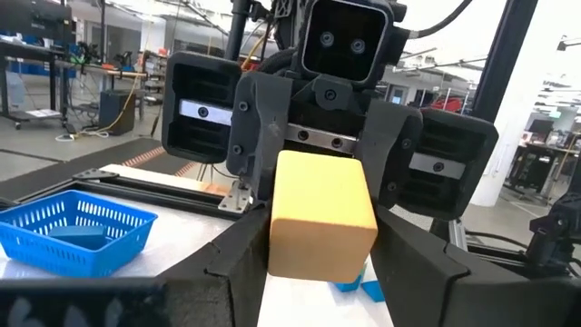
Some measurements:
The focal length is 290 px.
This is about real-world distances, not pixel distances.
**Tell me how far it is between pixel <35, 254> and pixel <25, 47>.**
4.33 m

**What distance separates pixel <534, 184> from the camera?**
4.84 m

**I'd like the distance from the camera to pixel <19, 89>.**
3.53 m

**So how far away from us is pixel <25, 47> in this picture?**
3.34 m

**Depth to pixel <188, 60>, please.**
0.16 m

